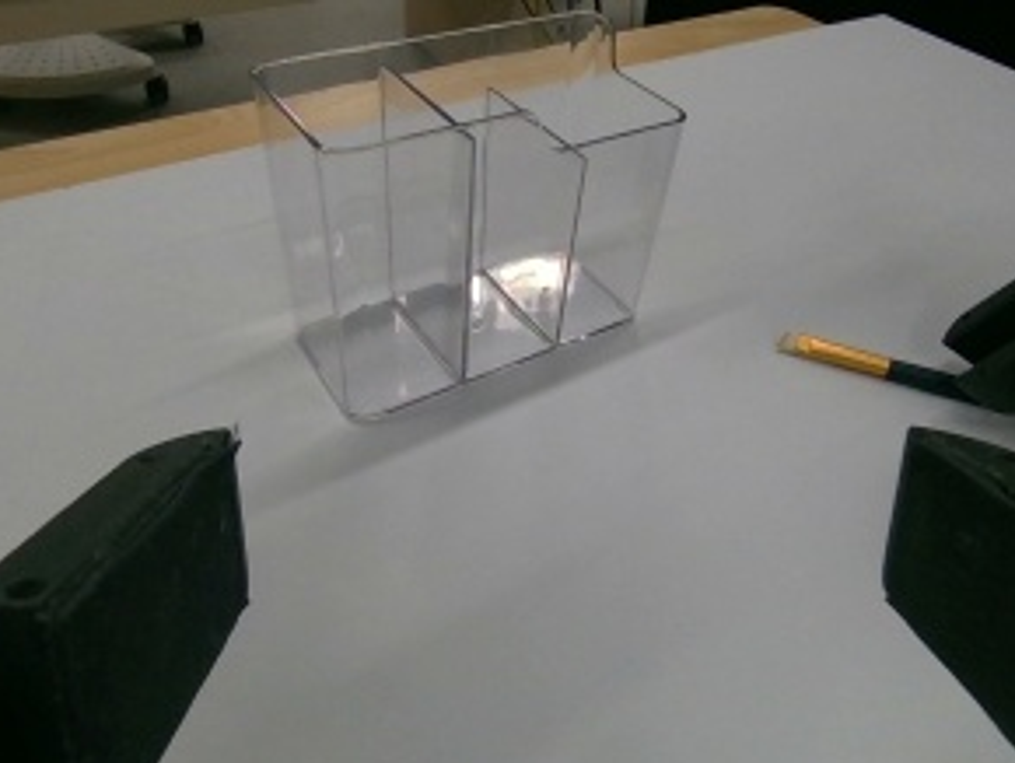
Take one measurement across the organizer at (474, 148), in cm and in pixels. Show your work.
True size ≈ 13.0 cm
Edge pixels: (285, 246), (665, 183)
Size in the image = √((665 - 285)² + (246 - 183)²) = 385 px
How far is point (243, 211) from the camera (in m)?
0.353
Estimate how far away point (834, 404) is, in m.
0.283
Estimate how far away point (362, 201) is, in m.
0.204
